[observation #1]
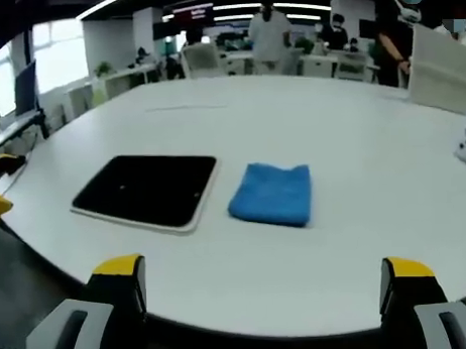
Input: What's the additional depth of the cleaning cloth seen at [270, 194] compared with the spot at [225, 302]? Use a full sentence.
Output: The extra depth of the cleaning cloth seen at [270, 194] over the spot at [225, 302] is 10.0 cm.
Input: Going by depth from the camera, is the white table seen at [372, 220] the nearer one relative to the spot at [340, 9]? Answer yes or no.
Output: yes
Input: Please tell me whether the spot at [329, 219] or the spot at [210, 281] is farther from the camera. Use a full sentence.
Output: In terms of distance to the camera, between the spot at [329, 219] and the spot at [210, 281] the larger belongs to the spot at [329, 219].
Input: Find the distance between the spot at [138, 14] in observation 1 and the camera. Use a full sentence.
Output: From where the picture was taken, the spot at [138, 14] in observation 1 is about 495.3 cm away.
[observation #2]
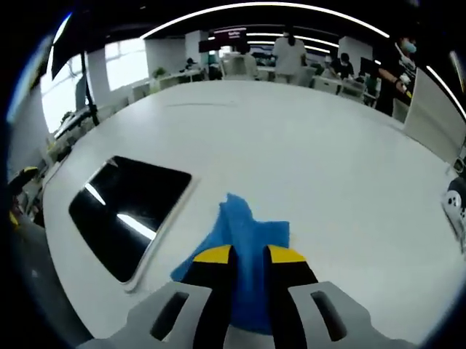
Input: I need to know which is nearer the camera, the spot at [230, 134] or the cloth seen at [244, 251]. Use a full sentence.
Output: Of the cloth seen at [244, 251] and the spot at [230, 134], the one nearer the lens is the cloth seen at [244, 251].
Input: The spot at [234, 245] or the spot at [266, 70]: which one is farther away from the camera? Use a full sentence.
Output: In terms of distance to the camera, between the spot at [234, 245] and the spot at [266, 70] the larger belongs to the spot at [266, 70].
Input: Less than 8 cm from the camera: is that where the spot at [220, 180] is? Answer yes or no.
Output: no
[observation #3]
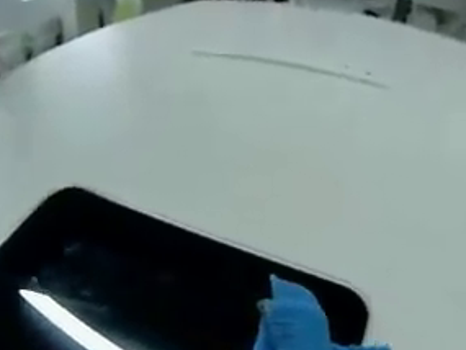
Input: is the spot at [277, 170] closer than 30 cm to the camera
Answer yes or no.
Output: yes
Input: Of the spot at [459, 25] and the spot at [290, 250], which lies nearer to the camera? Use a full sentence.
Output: Between the spot at [459, 25] and the spot at [290, 250], the lens is nearest to the spot at [290, 250].
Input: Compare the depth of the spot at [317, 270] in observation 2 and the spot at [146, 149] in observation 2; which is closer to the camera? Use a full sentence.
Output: Of the spot at [146, 149] in observation 2 and the spot at [317, 270] in observation 2, the one nearer the lens is the spot at [317, 270] in observation 2.
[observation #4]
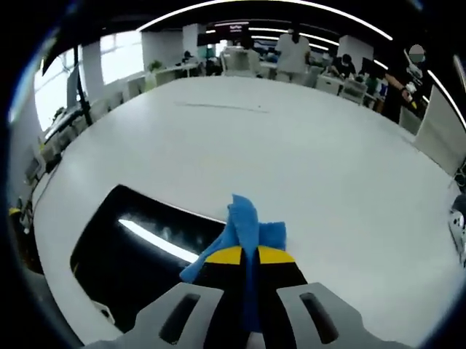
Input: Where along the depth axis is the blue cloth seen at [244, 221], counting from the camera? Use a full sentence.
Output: The photo places the blue cloth seen at [244, 221] at a depth of 11.9 cm.
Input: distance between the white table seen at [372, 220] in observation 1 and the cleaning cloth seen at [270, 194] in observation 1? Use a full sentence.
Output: The straight-line distance between the white table seen at [372, 220] in observation 1 and the cleaning cloth seen at [270, 194] in observation 1 is 13.6 cm.
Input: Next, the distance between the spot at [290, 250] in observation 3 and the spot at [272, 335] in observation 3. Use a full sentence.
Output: The distance separating the spot at [290, 250] in observation 3 and the spot at [272, 335] in observation 3 is roughly 7.8 cm.
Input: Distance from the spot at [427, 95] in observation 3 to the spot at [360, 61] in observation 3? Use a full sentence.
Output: The straight-line distance between the spot at [360, 61] in observation 3 and the spot at [427, 95] in observation 3 is 13.2 cm.
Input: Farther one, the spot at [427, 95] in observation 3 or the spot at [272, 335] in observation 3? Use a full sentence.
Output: Of the spot at [427, 95] in observation 3 and the spot at [272, 335] in observation 3, the one with the larger depth is the spot at [427, 95] in observation 3.
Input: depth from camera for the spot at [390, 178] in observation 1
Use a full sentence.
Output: The spot at [390, 178] in observation 1 appears at a camera distance of 27.7 cm.
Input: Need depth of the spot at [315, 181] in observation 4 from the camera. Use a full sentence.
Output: The scene depth at the spot at [315, 181] in observation 4 is 20.0 cm.
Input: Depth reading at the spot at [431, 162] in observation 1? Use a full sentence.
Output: From where the picture was taken, the spot at [431, 162] in observation 1 is about 29.5 cm away.
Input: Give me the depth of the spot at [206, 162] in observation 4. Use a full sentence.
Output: The depth of the spot at [206, 162] in observation 4 is 22.3 cm.
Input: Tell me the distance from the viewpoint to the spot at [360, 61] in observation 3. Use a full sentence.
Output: Relative to the camera, the spot at [360, 61] in observation 3 sits at a depth of 48.1 cm.
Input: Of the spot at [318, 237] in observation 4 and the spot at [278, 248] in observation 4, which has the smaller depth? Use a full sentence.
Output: Between the spot at [278, 248] in observation 4 and the spot at [318, 237] in observation 4, the nearer to the camera turns out to be the spot at [278, 248] in observation 4.
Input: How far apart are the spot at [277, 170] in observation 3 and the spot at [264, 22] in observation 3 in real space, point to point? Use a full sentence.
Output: In the real scene, the spot at [277, 170] in observation 3 and the spot at [264, 22] in observation 3 are separated by 58.6 cm, point to point.
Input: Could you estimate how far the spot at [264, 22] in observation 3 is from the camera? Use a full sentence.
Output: The z-distance from the camera to the spot at [264, 22] in observation 3 is 72.3 cm.
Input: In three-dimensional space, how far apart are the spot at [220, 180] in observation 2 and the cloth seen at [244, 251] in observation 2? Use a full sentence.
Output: A string stretched from the spot at [220, 180] in observation 2 to the cloth seen at [244, 251] in observation 2 would measure 10.7 cm.
